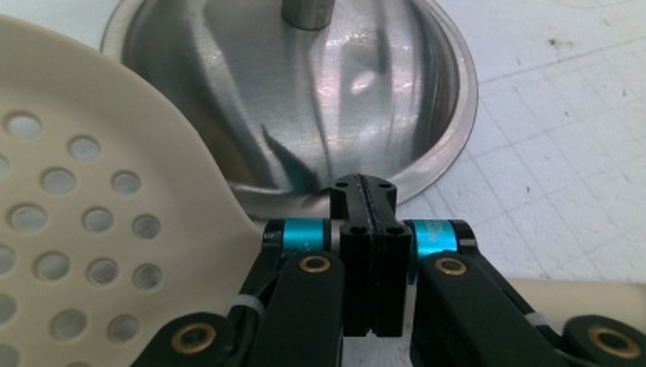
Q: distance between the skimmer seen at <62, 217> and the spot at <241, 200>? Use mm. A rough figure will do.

48

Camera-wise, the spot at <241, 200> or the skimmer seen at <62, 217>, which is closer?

skimmer seen at <62, 217>

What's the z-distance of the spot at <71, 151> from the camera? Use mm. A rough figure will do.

81

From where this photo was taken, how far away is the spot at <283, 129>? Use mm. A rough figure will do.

126

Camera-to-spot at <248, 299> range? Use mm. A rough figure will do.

64

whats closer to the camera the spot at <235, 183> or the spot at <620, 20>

spot at <235, 183>

